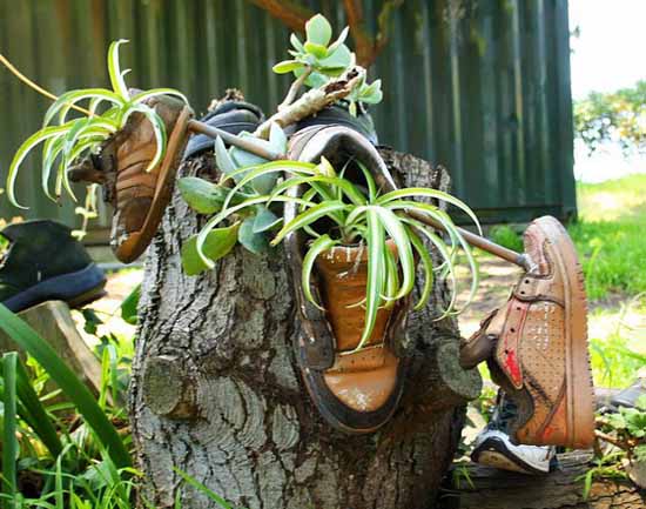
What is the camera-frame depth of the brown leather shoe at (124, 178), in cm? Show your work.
Edge pixels: (174, 96), (124, 262)
Real size across the view ≈ 17.2 cm
Apparent size = √((174 - 124)² + (262 - 96)²) = 173 px
Focal length ≈ 1750 px
Depth = focal length · real size / apparent size = 1750 · 17.2 / 173 = 174.0 cm
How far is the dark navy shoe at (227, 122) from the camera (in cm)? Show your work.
Edge pixels: (185, 151), (263, 116)
Real size across the view ≈ 9.1 cm
Apparent size = √((263 - 185)² + (151 - 116)²) = 85 px
Depth = focal length · real size / apparent size = 1750 · 9.1 / 85 = 187.4 cm
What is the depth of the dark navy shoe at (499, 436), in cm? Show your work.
Edge pixels: (482, 430), (556, 465)
Real size across the view ≈ 8.7 cm
Apparent size = √((556 - 482)² + (465 - 430)²) = 82 px
Depth = focal length · real size / apparent size = 1750 · 8.7 / 82 = 185.7 cm
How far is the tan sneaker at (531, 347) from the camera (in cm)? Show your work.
Edge pixels: (535, 218), (553, 446)
Real size across the view ≈ 21.5 cm
Apparent size = √((553 - 535)² + (446 - 218)²) = 229 px
Depth = focal length · real size / apparent size = 1750 · 21.5 / 229 = 164.3 cm
